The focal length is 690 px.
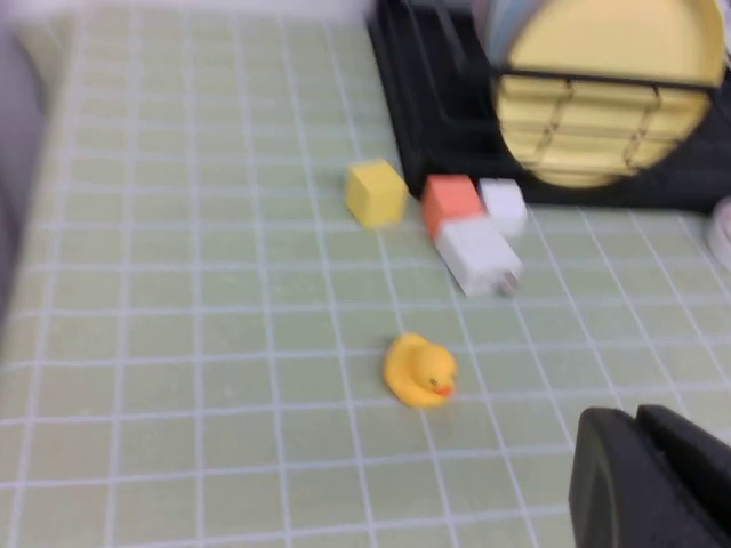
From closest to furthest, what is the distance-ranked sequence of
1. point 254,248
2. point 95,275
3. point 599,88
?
1. point 95,275
2. point 254,248
3. point 599,88

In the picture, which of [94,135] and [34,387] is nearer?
[34,387]

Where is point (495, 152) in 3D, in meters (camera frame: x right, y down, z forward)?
(0.116, -0.118, 0.601)

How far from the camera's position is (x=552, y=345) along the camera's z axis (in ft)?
1.682

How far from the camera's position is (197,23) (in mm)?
687

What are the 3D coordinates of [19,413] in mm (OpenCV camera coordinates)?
(-194, 71, 398)

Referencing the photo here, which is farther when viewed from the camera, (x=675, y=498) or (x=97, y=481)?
(x=97, y=481)

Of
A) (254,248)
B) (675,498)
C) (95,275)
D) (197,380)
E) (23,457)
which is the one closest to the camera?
(675,498)

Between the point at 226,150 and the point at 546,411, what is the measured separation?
329 mm

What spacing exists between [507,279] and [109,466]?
1.002 feet

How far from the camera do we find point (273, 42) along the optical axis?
2.272 feet

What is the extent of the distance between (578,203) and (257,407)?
0.349 meters

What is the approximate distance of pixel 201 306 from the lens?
0.472 metres

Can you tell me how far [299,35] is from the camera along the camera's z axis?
0.711m

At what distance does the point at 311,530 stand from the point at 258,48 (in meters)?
0.478

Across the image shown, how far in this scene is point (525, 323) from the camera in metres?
0.522

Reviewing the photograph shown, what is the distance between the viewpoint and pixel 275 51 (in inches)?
26.95

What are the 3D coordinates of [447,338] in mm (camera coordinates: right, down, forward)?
(62, 36, 497)

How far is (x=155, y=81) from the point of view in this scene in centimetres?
61.8

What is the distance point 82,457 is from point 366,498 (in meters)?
0.162

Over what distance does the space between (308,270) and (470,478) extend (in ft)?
0.618

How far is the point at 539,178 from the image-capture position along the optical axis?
597 mm
